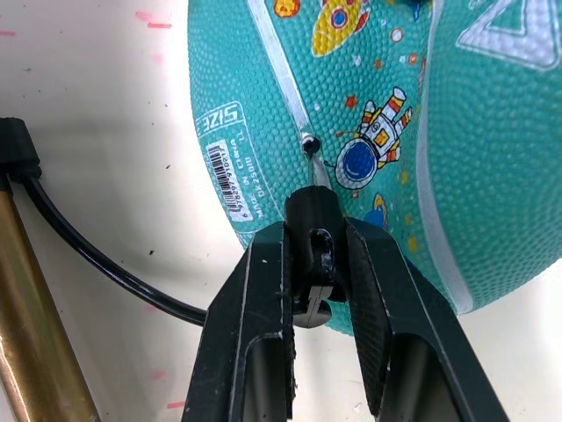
farther from camera (the point at 174,198 vs the point at 453,104): The point at 174,198
farther from camera (the point at 501,50 vs the point at 61,219): The point at 61,219
the point at 543,112 camera range: 7.7 cm
the point at 548,207 distance from viewpoint: 8.4 cm
depth to the point at 248,276: 7.3 cm
